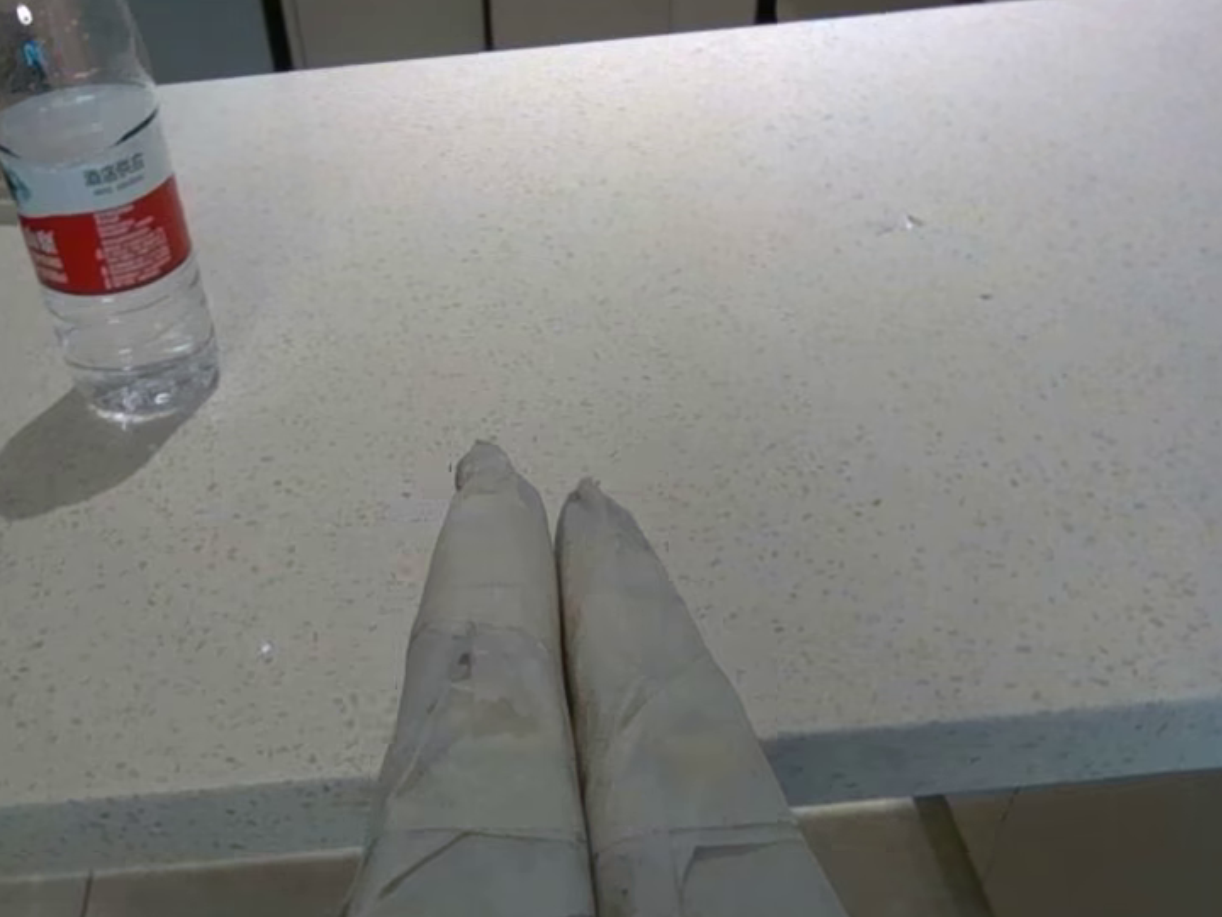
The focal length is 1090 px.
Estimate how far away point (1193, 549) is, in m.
0.369
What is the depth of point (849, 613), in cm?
35.9
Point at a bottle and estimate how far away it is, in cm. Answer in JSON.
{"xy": [102, 202], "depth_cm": 40.2}
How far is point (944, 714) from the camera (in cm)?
33.1
